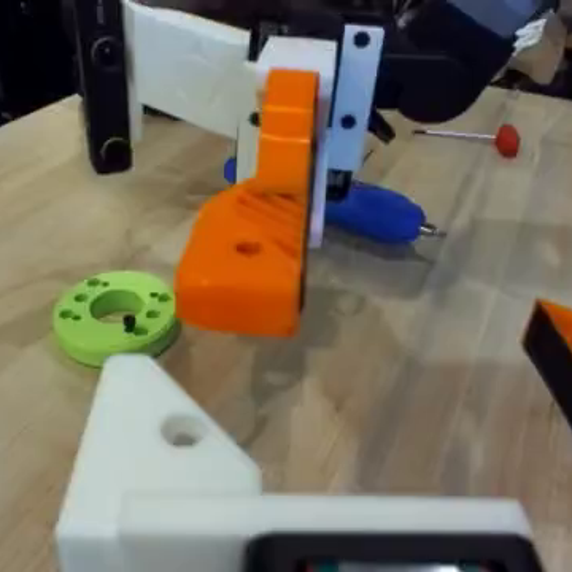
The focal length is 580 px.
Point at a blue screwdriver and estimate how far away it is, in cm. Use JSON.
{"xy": [374, 210], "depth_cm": 50.6}
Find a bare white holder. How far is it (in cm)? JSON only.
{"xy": [159, 463], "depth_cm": 11.2}
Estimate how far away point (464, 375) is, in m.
0.40
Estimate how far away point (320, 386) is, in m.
0.39
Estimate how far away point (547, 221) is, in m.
0.57
